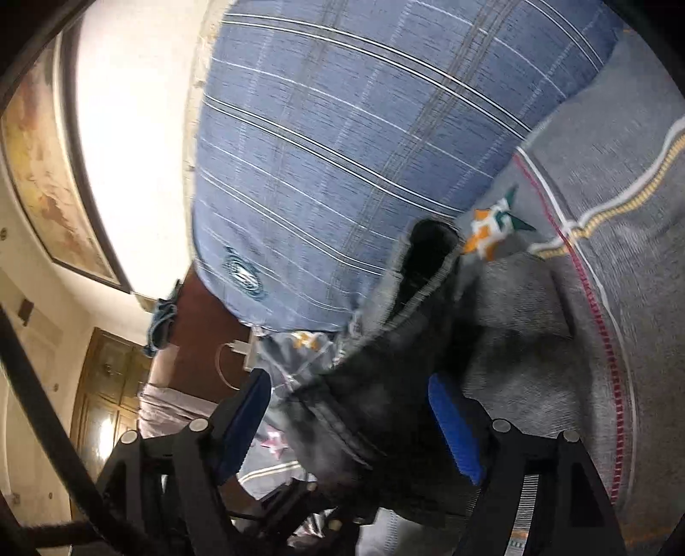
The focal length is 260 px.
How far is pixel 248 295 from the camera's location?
642mm

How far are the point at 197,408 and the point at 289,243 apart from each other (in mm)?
656

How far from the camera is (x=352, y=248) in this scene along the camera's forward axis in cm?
44.7

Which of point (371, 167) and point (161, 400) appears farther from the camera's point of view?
point (161, 400)

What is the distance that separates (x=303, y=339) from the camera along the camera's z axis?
65.4 cm

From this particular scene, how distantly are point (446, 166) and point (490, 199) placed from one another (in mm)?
88

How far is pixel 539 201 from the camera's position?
169 mm

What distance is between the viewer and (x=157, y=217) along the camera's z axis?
88.6 centimetres

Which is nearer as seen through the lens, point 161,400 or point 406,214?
point 406,214

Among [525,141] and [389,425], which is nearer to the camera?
[389,425]

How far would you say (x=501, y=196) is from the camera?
0.746ft

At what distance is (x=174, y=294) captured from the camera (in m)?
0.825

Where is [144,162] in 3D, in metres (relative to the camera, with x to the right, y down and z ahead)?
(-0.746, -0.517, 0.662)

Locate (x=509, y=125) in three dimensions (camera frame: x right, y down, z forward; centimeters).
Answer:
(19.6, -21.3, 22.2)

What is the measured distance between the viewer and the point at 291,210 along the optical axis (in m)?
0.418

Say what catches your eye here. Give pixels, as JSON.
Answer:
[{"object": "grey bedsheet", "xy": [599, 214]}, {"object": "pants", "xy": [385, 385]}, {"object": "wooden cabinet", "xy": [107, 385]}]

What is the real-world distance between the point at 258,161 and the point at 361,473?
1.407 feet

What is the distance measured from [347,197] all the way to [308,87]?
0.176 m
